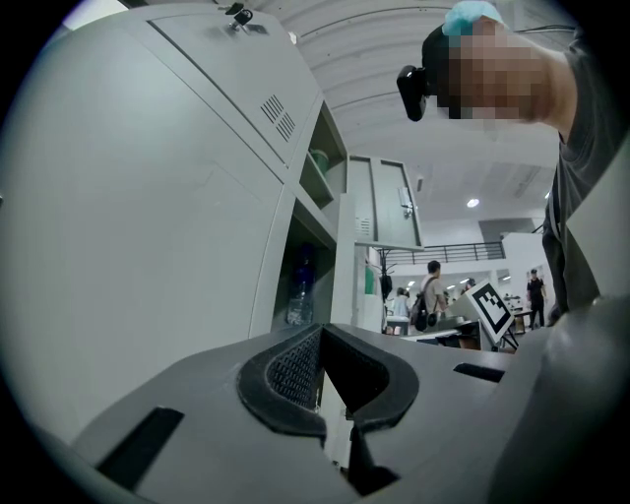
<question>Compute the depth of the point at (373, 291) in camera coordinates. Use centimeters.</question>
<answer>145.8</answer>
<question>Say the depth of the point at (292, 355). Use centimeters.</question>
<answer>7.3</answer>
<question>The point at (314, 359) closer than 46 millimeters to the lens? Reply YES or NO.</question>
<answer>NO</answer>
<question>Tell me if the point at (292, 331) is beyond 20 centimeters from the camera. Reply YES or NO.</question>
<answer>NO</answer>
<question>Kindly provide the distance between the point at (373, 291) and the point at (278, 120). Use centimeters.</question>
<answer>155.1</answer>
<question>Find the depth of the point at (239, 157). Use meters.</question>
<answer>0.124</answer>
